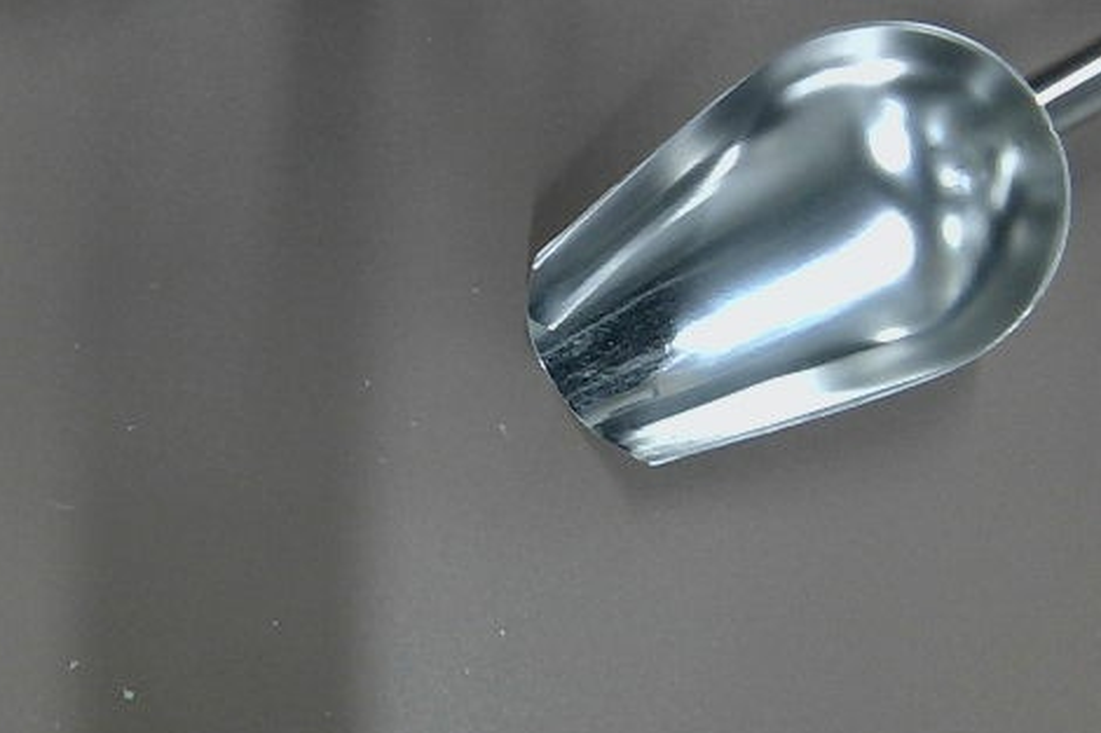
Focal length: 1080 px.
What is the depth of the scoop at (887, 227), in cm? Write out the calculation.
Actual size ≈ 9.5 cm
Opposite edges: (819, 38), (940, 373)
Size in the image = √((940 - 819)² + (373 - 38)²) = 356 px
Depth = focal length · actual size / size in the image = 1080 · 9.5 / 356 = 28.8 cm
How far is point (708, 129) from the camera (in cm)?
29.7
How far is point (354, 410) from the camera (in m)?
0.33
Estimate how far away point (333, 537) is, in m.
0.33
